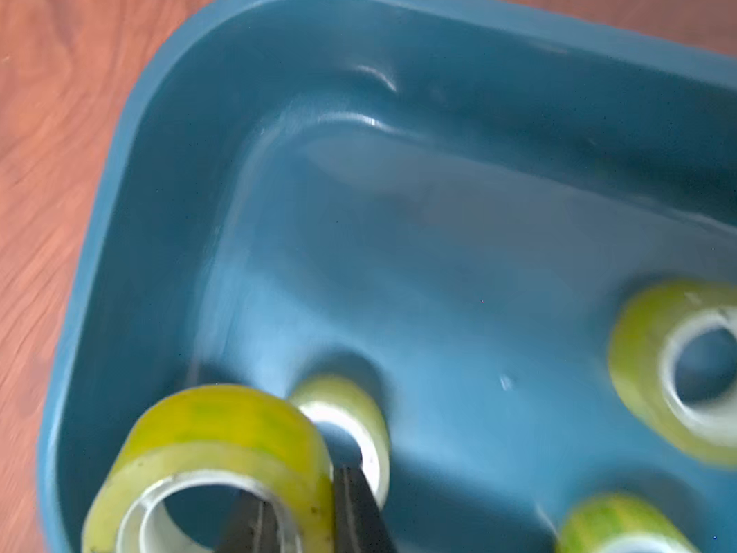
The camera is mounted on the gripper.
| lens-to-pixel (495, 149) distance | 15.7 centimetres. |
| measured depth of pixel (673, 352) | 14.9 centimetres. |
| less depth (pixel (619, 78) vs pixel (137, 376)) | Pixel (619, 78). |
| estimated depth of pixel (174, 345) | 16.5 centimetres. |
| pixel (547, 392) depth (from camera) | 16.8 centimetres. |
